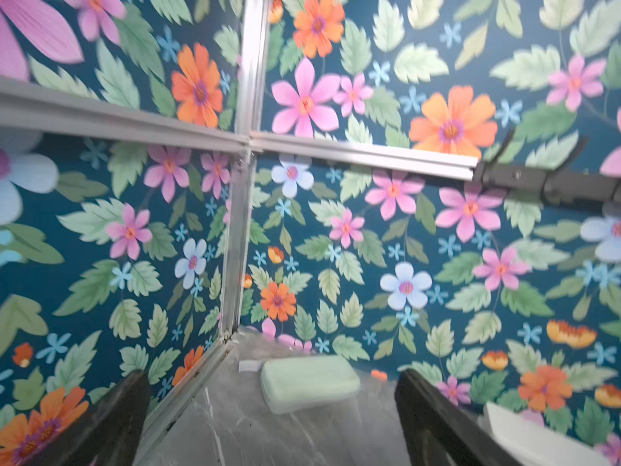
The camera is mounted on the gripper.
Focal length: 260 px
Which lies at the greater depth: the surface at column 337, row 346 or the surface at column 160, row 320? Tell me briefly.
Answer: The surface at column 337, row 346, I'd say.
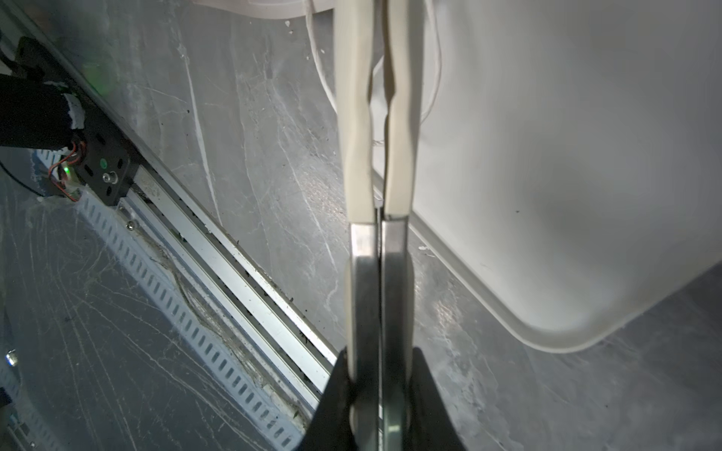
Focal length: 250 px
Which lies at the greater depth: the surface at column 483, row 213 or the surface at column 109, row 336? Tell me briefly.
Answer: The surface at column 109, row 336, I'd say.
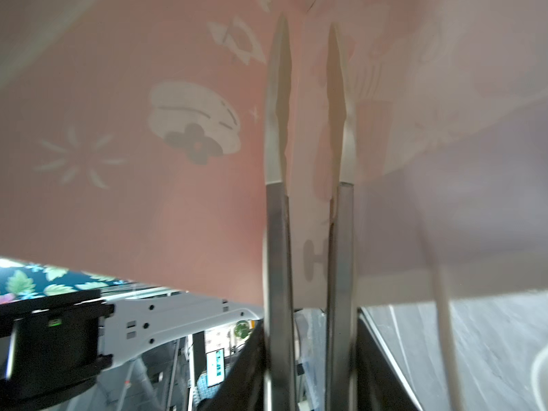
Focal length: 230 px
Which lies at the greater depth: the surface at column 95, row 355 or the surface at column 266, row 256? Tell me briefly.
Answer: The surface at column 95, row 355, I'd say.
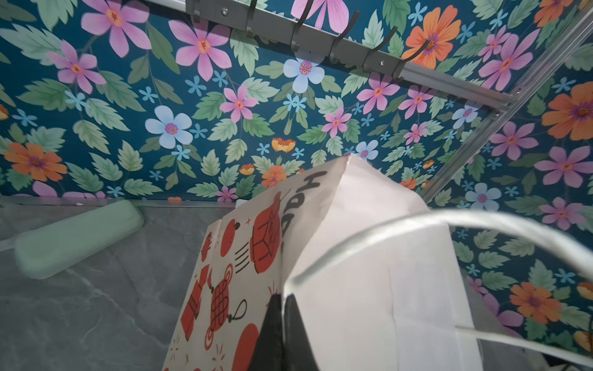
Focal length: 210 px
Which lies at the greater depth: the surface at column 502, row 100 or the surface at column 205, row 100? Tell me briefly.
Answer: The surface at column 502, row 100, I'd say.
